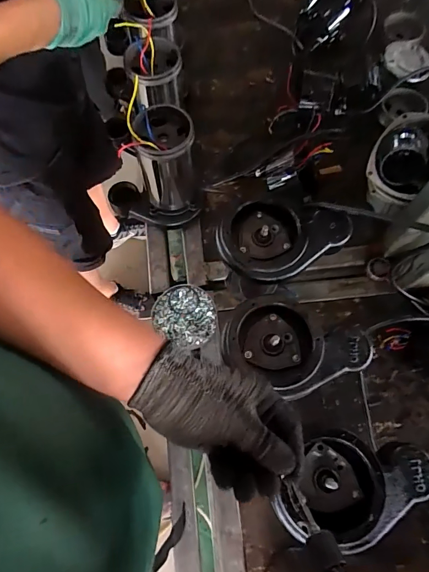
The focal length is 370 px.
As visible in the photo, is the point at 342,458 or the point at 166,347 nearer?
the point at 166,347

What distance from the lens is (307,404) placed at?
57.3 centimetres

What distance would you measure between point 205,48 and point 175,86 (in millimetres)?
307

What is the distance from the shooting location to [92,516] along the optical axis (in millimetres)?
245

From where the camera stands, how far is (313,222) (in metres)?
0.49

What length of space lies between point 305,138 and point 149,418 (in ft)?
1.72

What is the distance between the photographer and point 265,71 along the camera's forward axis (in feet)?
2.65

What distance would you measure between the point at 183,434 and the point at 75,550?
107 mm

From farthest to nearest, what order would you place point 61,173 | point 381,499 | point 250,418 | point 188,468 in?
point 61,173 > point 188,468 > point 381,499 > point 250,418

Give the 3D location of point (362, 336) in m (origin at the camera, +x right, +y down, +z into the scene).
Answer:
(0.172, 0.059, 0.441)

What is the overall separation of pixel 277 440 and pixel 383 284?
1.422 ft

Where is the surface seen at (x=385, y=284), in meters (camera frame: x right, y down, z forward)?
(0.291, -0.002, 0.649)

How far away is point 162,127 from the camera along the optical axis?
22.13 inches

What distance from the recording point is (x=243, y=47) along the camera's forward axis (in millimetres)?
812

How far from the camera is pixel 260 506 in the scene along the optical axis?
53.7cm

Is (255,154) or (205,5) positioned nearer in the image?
(255,154)

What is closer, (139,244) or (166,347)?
(166,347)

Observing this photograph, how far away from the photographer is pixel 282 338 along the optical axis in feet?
1.50

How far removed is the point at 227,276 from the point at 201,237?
0.288ft

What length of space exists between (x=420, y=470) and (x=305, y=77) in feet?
2.07

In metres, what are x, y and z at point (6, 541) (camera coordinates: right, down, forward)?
(-0.112, 0.137, 0.192)

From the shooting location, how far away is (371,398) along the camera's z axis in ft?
1.95

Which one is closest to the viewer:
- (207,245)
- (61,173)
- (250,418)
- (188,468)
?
(250,418)
